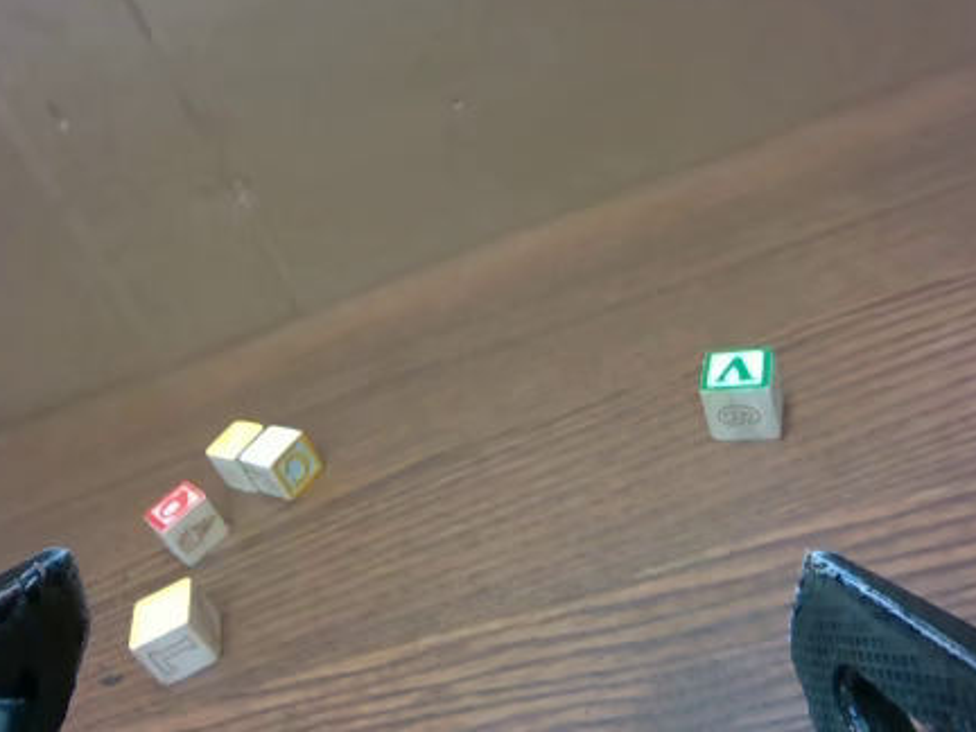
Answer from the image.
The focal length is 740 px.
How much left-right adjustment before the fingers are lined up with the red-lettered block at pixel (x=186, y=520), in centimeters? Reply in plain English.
The left-right offset of the red-lettered block at pixel (x=186, y=520) with respect to the end effector is 14.2 cm left.
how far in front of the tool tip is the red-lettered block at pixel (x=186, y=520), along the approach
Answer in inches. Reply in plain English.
Ignoring sideways offset, the red-lettered block at pixel (x=186, y=520) is ahead of the fingertips along the gripper's axis by 10.1 in.
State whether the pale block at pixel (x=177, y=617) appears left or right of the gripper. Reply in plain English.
To line up with the pale block at pixel (x=177, y=617), the gripper must shift left.
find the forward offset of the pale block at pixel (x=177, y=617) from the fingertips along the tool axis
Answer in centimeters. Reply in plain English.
Looking down the gripper's axis, the fingertips are behind the pale block at pixel (x=177, y=617) by 18.0 cm.
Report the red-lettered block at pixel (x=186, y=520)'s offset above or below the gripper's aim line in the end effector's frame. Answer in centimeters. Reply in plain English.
For the arm to point straight at the red-lettered block at pixel (x=186, y=520), its up/down shift in gripper coordinates is 20.2 cm down.
